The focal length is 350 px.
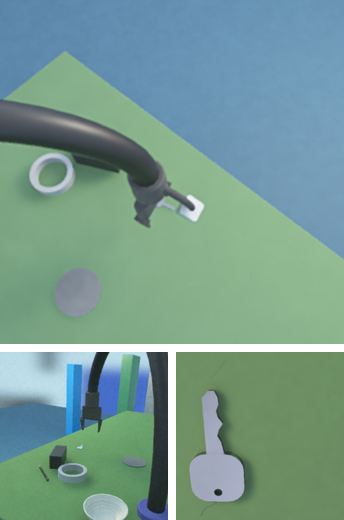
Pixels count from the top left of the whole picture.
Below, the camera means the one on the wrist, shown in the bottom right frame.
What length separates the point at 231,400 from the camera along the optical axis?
0.527 feet

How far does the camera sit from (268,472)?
0.568 feet

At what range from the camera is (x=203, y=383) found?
158 mm

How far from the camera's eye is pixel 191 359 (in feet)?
0.509

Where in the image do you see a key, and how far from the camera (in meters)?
[216,460], 0.168 meters

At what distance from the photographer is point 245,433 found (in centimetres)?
16.6

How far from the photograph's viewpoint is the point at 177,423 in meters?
0.167

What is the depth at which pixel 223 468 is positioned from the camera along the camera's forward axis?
170 millimetres

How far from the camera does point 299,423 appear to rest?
16.3 centimetres
